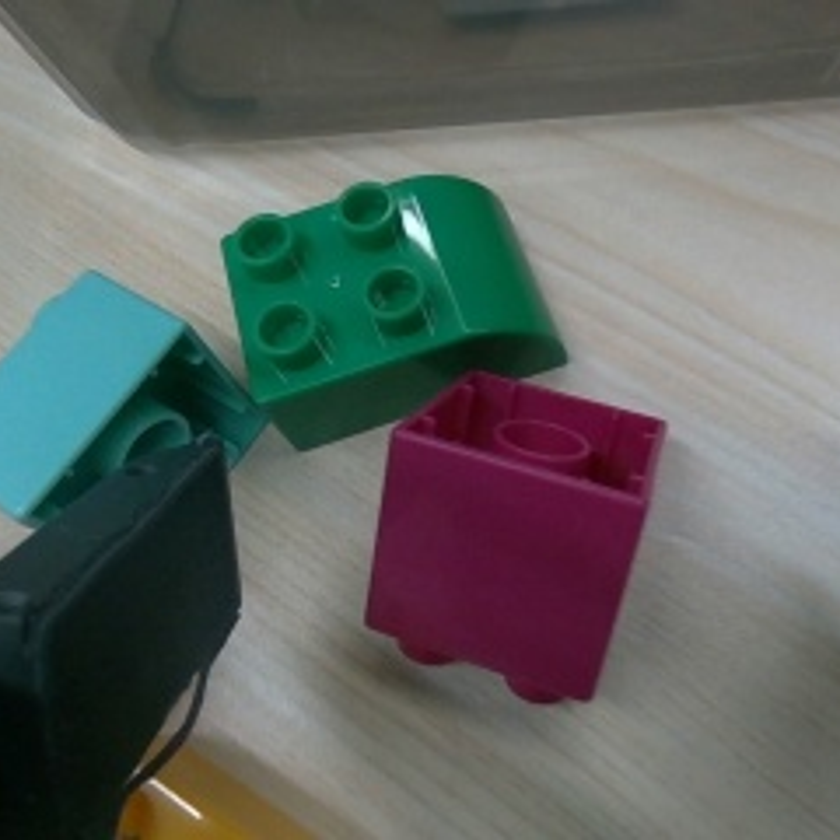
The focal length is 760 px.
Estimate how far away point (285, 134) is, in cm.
14.5
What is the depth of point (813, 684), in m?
0.106
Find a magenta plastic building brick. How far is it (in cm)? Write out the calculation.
Position in the image: (519, 477)
Edge pixels: (382, 502), (628, 568)
Apparent size = √((628 - 382)² + (568 - 502)²) = 255 px
True size ≈ 2.6 cm
Depth = focal length · true size / apparent size = 760 · 2.6 / 255 = 7.7 cm
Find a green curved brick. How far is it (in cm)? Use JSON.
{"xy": [379, 281], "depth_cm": 11.2}
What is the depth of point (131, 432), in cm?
10.4
